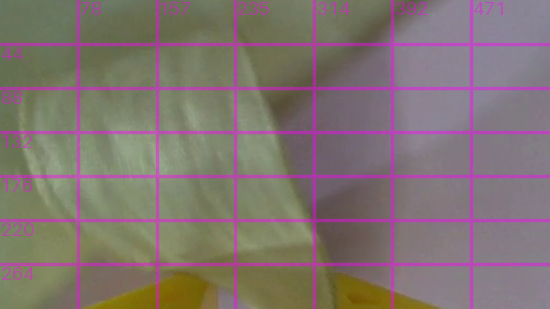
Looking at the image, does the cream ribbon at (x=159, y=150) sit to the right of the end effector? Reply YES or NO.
NO
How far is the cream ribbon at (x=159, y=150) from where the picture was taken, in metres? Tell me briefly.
The camera sees the cream ribbon at (x=159, y=150) at a depth of 0.066 metres.
